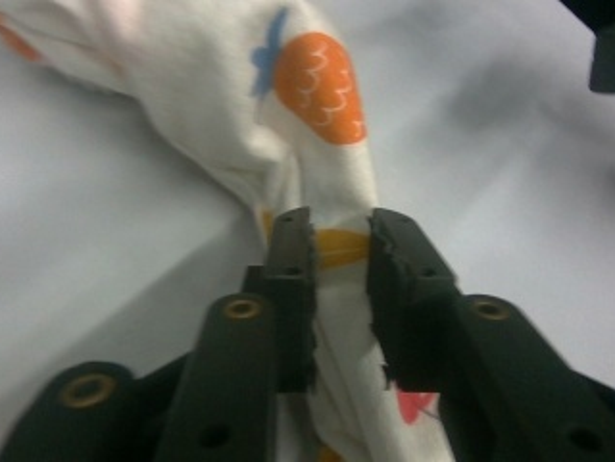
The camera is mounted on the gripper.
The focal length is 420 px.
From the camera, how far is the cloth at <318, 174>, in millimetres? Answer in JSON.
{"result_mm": 103}
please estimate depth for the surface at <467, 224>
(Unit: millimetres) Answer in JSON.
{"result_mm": 180}
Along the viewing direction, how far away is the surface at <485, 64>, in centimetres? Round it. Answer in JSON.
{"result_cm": 24}
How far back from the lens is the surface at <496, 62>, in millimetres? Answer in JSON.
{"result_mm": 252}
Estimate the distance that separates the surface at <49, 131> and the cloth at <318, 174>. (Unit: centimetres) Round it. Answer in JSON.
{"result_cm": 9}
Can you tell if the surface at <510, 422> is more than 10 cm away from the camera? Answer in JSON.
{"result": false}
